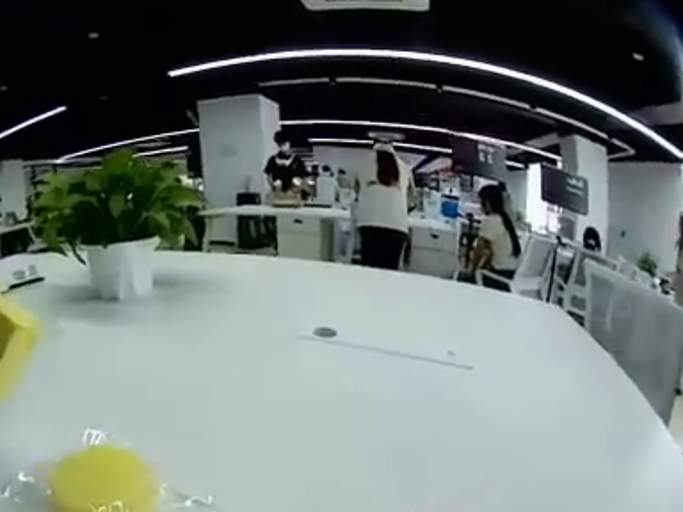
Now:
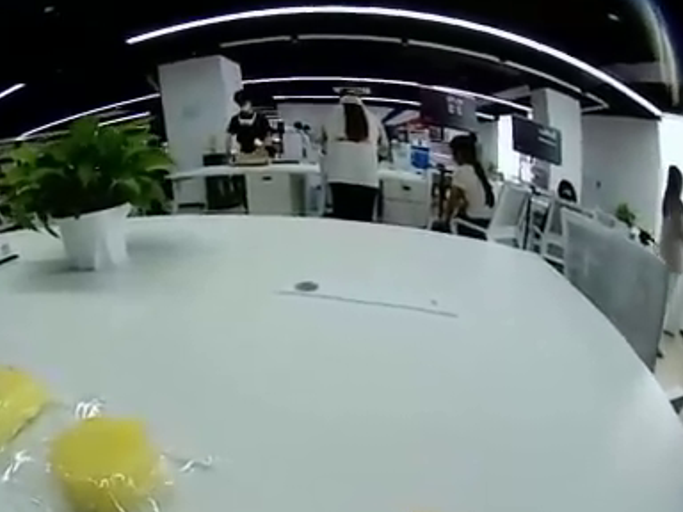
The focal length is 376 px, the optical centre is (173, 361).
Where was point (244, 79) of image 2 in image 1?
[282, 119]
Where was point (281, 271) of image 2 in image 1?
[302, 315]
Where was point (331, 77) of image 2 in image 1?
[366, 121]
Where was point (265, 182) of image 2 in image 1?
[296, 224]
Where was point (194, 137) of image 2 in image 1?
[230, 175]
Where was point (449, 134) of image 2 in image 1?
[478, 183]
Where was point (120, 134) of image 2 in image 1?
[155, 166]
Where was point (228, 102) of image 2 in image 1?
[266, 142]
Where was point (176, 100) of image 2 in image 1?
[214, 137]
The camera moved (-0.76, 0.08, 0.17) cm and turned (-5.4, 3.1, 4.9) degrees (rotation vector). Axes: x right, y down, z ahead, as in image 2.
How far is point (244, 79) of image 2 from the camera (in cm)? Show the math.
Same point in image 1: (282, 119)
Lens distortion: too large to triangulate
Depth ≈ 509.2 cm
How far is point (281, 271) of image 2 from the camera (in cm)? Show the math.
Same point in image 1: (302, 315)
Lens distortion: small
With the camera's turn undone = (302, 315) rotated by (5.4, -3.1, -4.9) degrees = (276, 270)
Parallax in x = 276 − 281 = -5 px, too small to triangulate
Depth ≈ 64.1 cm
